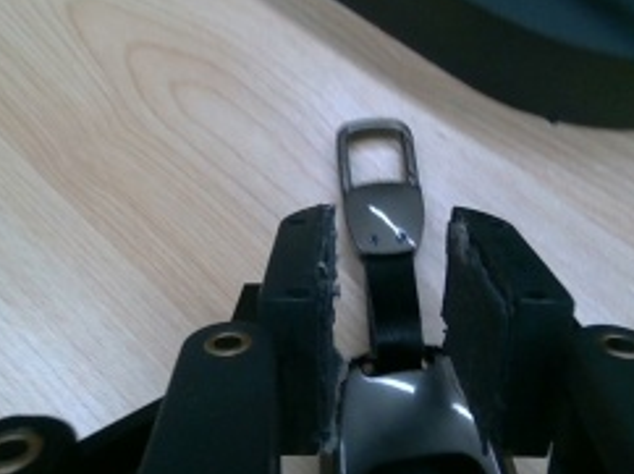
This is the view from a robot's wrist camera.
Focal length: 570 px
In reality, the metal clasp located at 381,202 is 0.021 meters wide.
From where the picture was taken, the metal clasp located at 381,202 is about 0.147 meters away.
